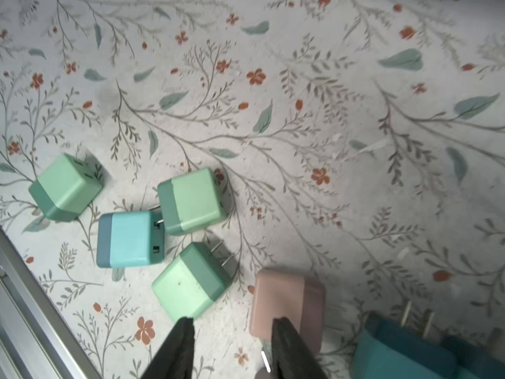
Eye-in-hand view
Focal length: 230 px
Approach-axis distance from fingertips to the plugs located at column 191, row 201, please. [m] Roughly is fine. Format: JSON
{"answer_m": 0.09}
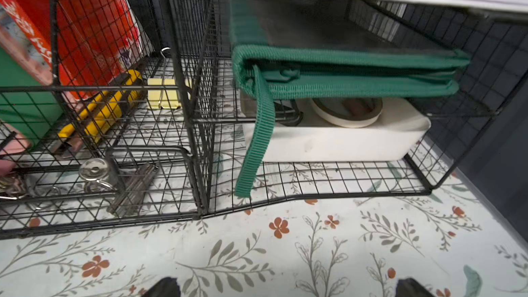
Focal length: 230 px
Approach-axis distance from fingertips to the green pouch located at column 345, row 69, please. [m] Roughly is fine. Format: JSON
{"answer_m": 0.11}
